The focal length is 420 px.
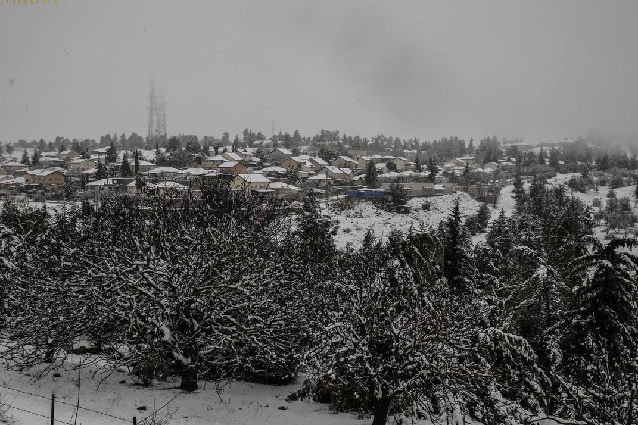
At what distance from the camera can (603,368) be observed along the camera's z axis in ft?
27.6

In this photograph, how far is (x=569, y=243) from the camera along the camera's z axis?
19.4 metres

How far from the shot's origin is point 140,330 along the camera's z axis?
37.2ft

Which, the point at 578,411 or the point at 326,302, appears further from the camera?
the point at 326,302

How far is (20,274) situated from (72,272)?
4.03m

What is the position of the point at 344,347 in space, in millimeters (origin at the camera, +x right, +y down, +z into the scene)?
(576, 3088, 9541)

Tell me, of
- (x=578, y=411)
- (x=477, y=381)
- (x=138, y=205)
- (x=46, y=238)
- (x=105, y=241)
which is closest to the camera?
(x=578, y=411)

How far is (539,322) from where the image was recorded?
1505 cm

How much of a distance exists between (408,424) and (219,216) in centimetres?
892

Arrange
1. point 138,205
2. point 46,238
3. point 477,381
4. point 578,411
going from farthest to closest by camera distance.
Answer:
1. point 138,205
2. point 46,238
3. point 477,381
4. point 578,411

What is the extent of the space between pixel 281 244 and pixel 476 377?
9320 millimetres

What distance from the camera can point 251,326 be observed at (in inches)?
457

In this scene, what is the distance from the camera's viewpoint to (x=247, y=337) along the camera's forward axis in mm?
11288

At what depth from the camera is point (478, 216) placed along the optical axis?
230 feet

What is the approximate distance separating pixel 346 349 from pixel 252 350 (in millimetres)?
4677

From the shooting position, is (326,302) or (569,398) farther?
(326,302)

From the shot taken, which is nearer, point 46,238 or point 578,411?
point 578,411

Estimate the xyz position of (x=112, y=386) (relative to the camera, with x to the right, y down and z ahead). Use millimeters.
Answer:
(-5785, 4902, 11907)

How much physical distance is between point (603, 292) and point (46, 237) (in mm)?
20231

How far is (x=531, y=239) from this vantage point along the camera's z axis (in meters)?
20.9

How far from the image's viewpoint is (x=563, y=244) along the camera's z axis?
1725 cm

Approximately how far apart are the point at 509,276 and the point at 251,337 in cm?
1762

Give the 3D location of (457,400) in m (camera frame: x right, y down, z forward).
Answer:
(3.21, 4.36, 9.56)
